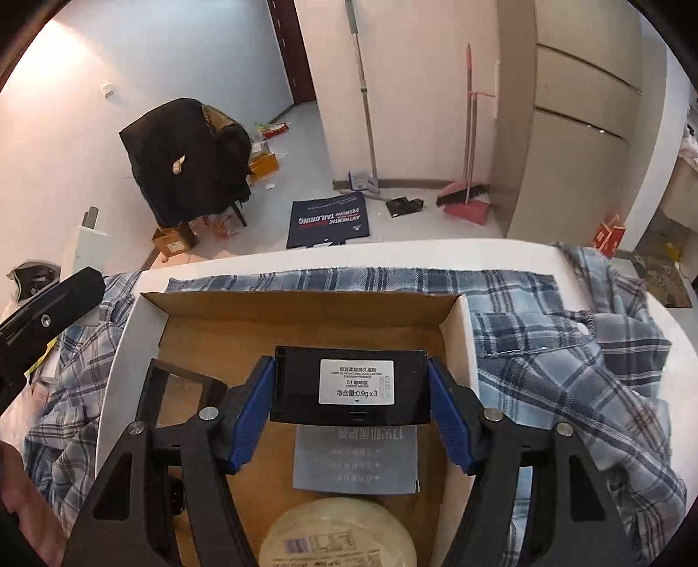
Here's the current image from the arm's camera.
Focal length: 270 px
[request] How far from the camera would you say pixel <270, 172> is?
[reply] ~1912 mm.
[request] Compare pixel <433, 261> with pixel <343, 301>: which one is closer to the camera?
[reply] Pixel <343, 301>.
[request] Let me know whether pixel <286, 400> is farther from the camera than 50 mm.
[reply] Yep.
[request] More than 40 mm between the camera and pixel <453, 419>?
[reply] Yep.
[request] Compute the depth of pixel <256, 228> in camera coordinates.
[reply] ~1501 mm.
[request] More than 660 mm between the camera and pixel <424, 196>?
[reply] Yep.
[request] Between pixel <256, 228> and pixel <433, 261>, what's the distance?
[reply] ~1466 mm.
